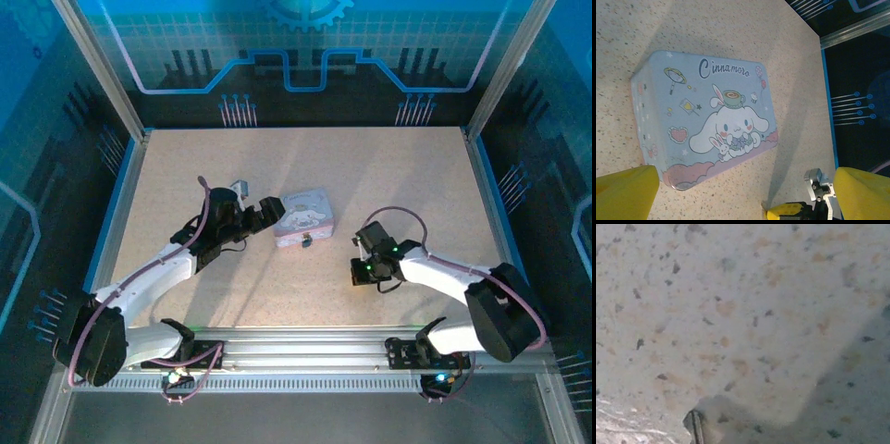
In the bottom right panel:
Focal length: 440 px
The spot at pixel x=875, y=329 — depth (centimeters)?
8.7 cm

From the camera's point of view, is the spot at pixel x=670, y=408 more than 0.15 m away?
no

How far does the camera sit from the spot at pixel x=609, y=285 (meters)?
0.098 m

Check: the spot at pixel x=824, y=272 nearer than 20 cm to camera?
yes

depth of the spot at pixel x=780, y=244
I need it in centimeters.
8.9 cm

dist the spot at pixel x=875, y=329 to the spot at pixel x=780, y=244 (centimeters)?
2.5 cm

